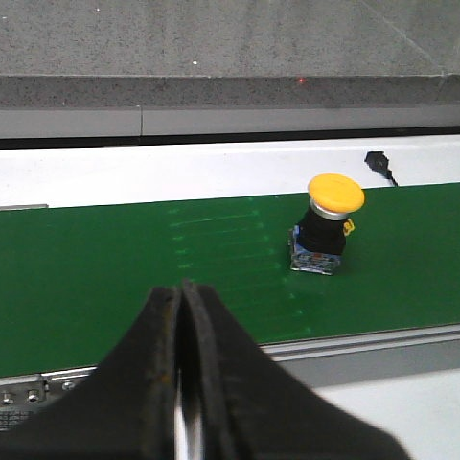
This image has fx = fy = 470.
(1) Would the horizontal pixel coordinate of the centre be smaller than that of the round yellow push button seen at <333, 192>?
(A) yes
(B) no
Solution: A
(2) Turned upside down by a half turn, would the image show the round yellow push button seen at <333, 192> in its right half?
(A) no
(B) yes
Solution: A
